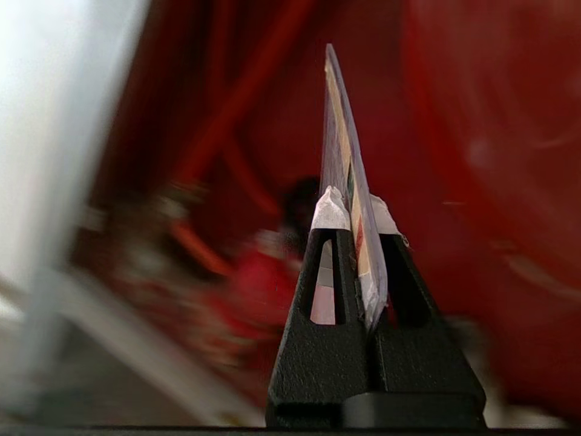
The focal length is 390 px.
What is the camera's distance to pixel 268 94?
0.413 m

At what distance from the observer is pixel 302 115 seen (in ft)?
1.355

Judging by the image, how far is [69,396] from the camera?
746 millimetres

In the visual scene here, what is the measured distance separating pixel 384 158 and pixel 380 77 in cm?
8.2

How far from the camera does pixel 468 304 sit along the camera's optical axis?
0.453 meters

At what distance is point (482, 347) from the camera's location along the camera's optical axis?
1.296 feet

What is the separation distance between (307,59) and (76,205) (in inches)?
10.04

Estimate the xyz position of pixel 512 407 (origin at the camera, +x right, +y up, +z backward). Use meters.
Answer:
(0.292, -0.249, -0.485)

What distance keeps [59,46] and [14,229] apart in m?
0.527

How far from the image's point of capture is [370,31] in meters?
0.338

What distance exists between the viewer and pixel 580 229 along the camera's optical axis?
0.222m

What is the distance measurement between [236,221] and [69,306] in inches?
9.42

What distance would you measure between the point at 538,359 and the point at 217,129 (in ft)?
1.515

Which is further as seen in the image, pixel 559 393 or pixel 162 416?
pixel 162 416

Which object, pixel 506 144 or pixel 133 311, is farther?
pixel 133 311

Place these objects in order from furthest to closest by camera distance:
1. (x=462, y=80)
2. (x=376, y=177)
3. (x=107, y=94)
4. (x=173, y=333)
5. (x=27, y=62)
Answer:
(x=27, y=62) > (x=173, y=333) > (x=376, y=177) > (x=107, y=94) > (x=462, y=80)

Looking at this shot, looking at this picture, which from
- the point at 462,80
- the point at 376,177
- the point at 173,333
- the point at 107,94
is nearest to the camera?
the point at 462,80

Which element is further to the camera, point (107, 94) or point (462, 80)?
point (107, 94)

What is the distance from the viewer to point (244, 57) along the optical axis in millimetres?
383

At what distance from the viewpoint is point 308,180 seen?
1.240 feet

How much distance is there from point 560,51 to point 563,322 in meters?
0.349

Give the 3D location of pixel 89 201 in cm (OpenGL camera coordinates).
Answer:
(-19.0, 1.6, -38.2)

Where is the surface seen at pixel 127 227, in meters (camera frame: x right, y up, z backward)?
(-0.201, -0.012, -0.497)
